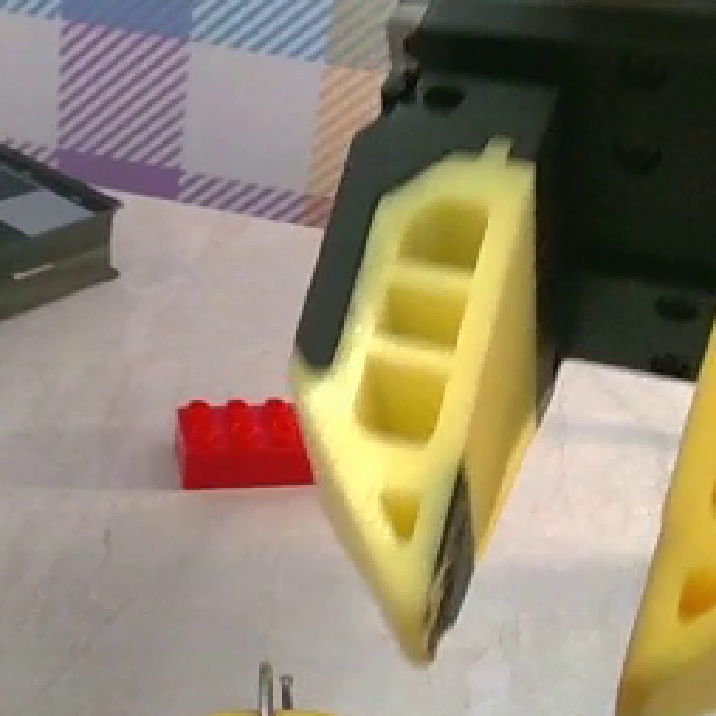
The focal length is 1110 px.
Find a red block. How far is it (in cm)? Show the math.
Position in the image: (235, 443)
Edges: (243, 401), (243, 486)
Apparent size = 486 - 401 = 85 px
Actual size ≈ 3.4 cm
Distance = focal length × actual size / apparent size = 1110 × 3.4 / 85 = 44.4 cm
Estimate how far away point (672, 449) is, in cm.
50.0
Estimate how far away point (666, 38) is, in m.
0.149
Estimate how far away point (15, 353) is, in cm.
51.2
